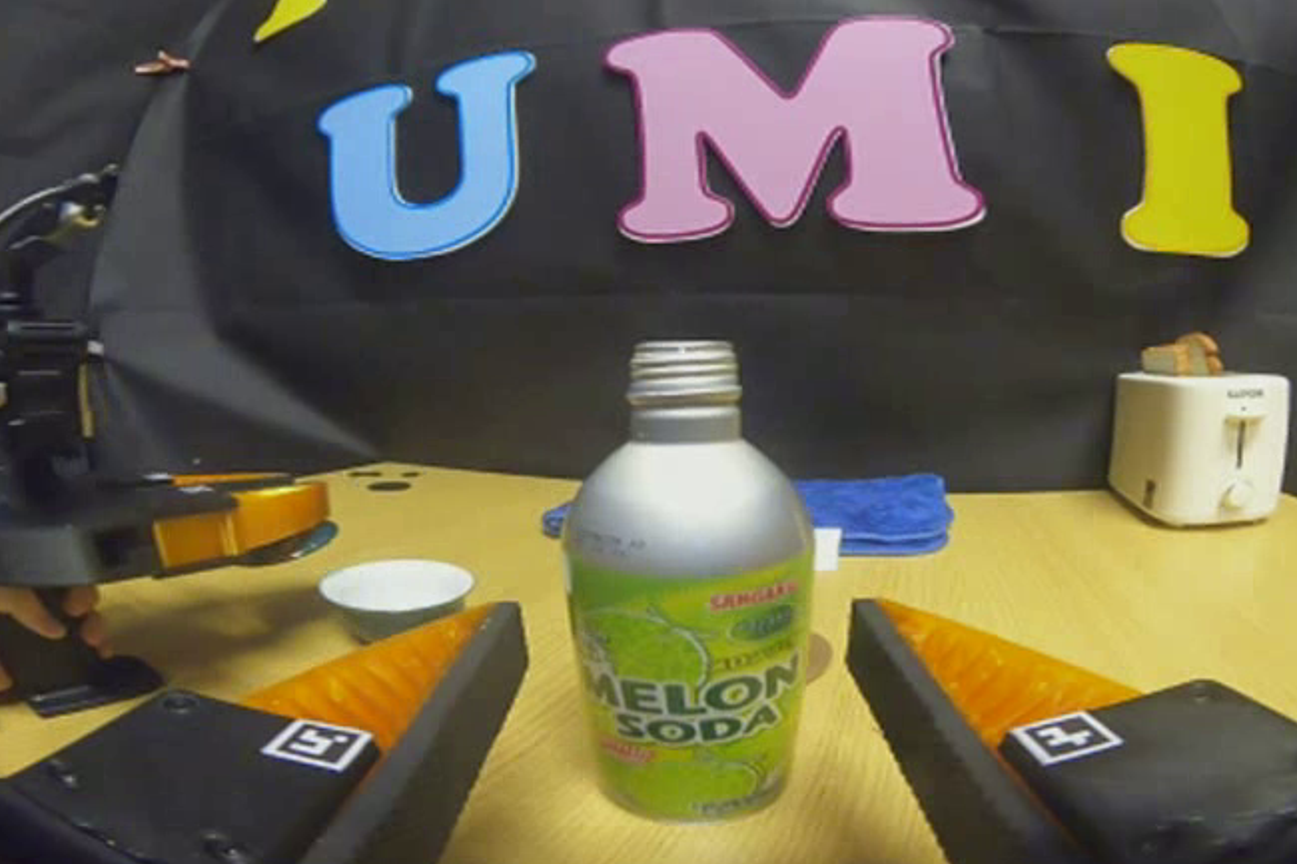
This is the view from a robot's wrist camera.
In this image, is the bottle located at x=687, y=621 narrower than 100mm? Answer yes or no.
yes
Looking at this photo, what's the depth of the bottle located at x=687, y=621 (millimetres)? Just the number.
128
